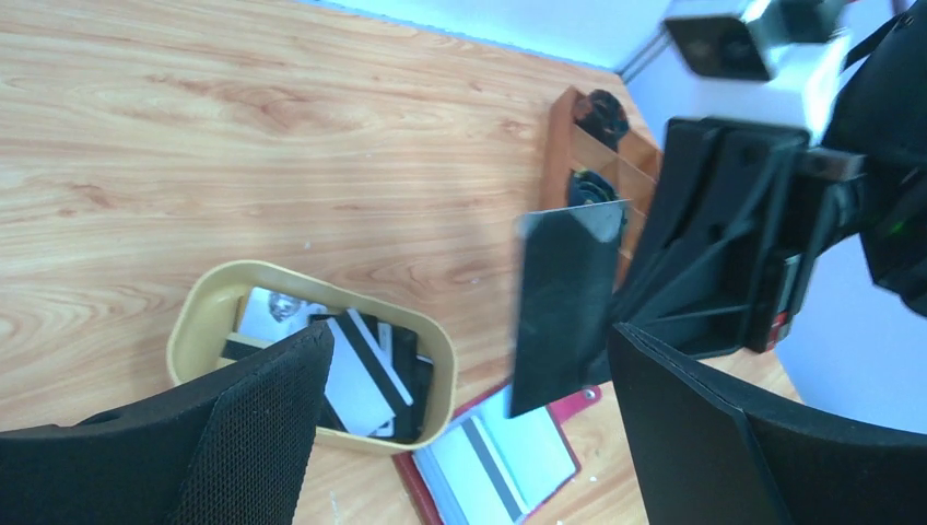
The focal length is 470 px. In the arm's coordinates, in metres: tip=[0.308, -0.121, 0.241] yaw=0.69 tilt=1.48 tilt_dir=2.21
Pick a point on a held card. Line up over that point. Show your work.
Held card: pixel (562, 307)
Spot straight below the gripper: (295, 459)
Gap right in the picture ≈ 0.044 m
Gap up in the picture ≈ 0.023 m
Picture right, in the arm's axes = (cos(yaw), sin(yaw)) = (cos(0.69), sin(0.69)) = (0.771, 0.637)
Picture up, in the arm's axes = (-sin(yaw), cos(yaw)) = (-0.637, 0.771)
Move = gap right × picture right + gap up × picture up = 0.044 × (0.771, 0.637) + 0.023 × (-0.637, 0.771) = (0.019, 0.046) m
New position = tip + move = (0.308, -0.121) + (0.019, 0.046) = (0.327, -0.075) m
Distance to move = √(0.019² + 0.046²) = 0.050 m
Lined up to begin with (within 0.02 m)? 0.050 ≥ 0.02, so no
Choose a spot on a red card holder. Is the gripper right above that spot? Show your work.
Red card holder: pixel (496, 465)
Spot straight below the gripper: (295, 459)
Gap right in the picture ≈ 0.156 m
Gap up in the picture ≈ 0.014 m
Picture right, in the arm's axes = (cos(yaw), sin(yaw)) = (cos(0.69), sin(0.69)) = (0.771, 0.637)
Picture up, in the arm's axes = (-sin(yaw), cos(yaw)) = (-0.637, 0.771)
Move = gap right × picture right + gap up × picture up = 0.156 × (0.771, 0.637) + 0.014 × (-0.637, 0.771) = (0.111, 0.110) m
New position = tip + move = (0.308, -0.121) + (0.111, 0.110) = (0.419, -0.011) m
Distance to move = √(0.111² + 0.110²) = 0.156 m
Lined up (within 0.02 m)? 0.156 ≥ 0.02, so no
